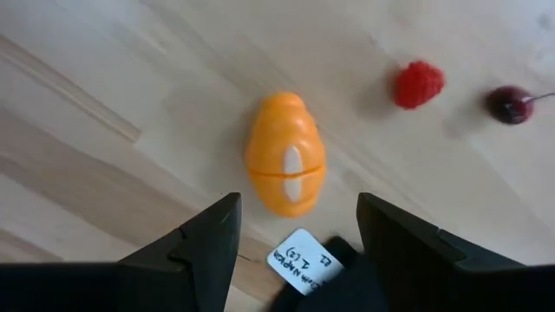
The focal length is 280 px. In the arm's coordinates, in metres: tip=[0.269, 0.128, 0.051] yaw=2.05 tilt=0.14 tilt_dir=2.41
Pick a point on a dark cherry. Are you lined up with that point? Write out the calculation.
Dark cherry: at (509, 103)
Going straight down, the gripper lands at: (290, 175)
Gap right in the picture ≈ 0.133 m
Gap up in the picture ≈ 0.032 m
Picture right, in the arm's axes = (cos(yaw), sin(yaw)) = (cos(2.05), sin(2.05)) = (-0.461, 0.887)
Picture up, in the arm's axes = (-sin(yaw), cos(yaw)) = (-0.887, -0.461)
Move = gap right · picture right + gap up · picture up = 0.133 · (-0.461, 0.887) + 0.032 · (-0.887, -0.461) = (-0.090, 0.103) m
Goal = tip + move = (0.269, 0.128) + (-0.090, 0.103) = (0.179, 0.231) m
Length of the move = √((-0.090)² + 0.103²) = 0.137 m
Lined up (within 0.02 m)? 0.137 ≥ 0.02, so no
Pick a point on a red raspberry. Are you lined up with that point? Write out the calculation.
Red raspberry: at (419, 84)
Going straight down, the gripper lands at: (290, 175)
Gap right in the picture ≈ 0.074 m
Gap up in the picture ≈ 0.044 m
Picture right, in the arm's axes = (cos(yaw), sin(yaw)) = (cos(2.05), sin(2.05)) = (-0.461, 0.887)
Picture up, in the arm's axes = (-sin(yaw), cos(yaw)) = (-0.887, -0.461)
Move = gap right · picture right + gap up · picture up = 0.074 · (-0.461, 0.887) + 0.044 · (-0.887, -0.461) = (-0.073, 0.045) m
Goal = tip + move = (0.269, 0.128) + (-0.073, 0.045) = (0.196, 0.173) m
Length of the move = √((-0.073)² + 0.045²) = 0.086 m
Lined up (within 0.02 m)? 0.086 ≥ 0.02, so no
